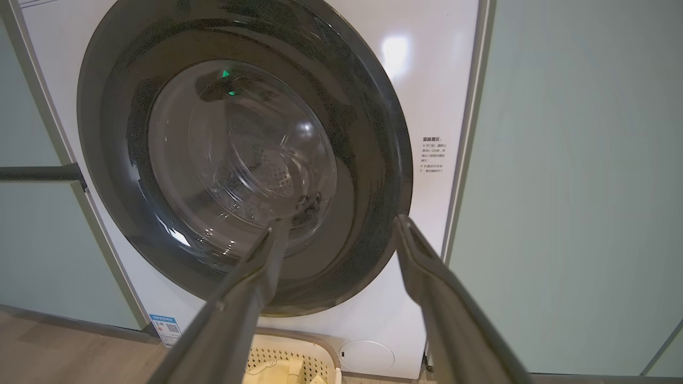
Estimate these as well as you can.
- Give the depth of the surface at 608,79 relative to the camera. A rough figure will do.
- approximately 26 cm
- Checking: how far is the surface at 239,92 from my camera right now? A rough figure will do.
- approximately 34 cm
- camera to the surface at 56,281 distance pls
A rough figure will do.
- approximately 55 cm
